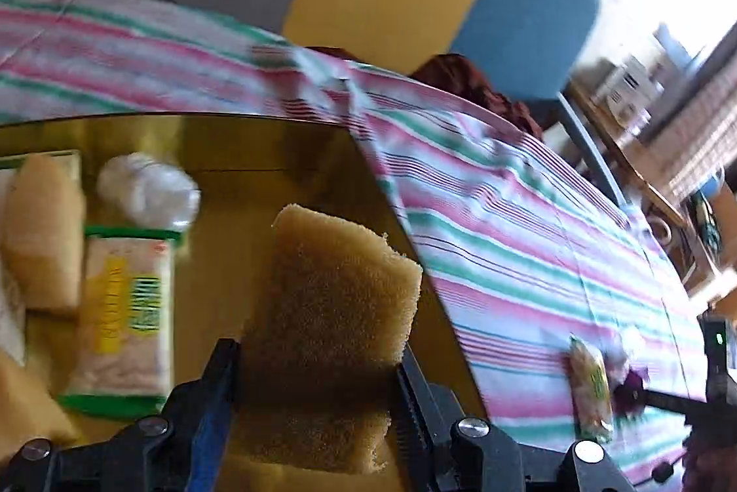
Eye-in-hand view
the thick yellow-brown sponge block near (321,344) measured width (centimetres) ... 4.2
